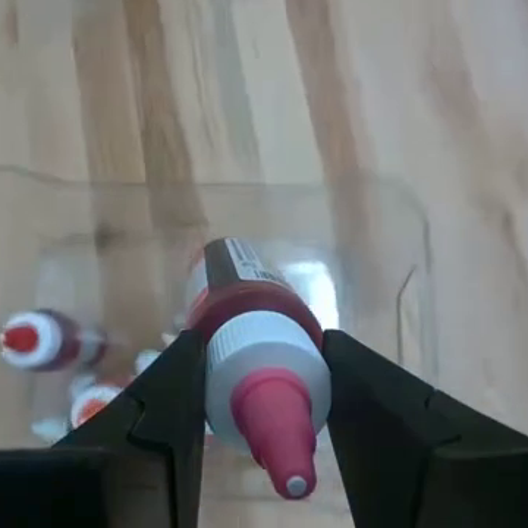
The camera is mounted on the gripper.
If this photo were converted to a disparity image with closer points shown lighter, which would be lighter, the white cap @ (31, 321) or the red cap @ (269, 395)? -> the red cap
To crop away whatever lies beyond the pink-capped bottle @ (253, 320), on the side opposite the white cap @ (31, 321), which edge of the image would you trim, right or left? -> right
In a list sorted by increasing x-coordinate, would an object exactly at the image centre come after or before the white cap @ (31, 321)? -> after
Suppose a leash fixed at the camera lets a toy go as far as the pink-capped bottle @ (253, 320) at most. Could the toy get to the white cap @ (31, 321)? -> no
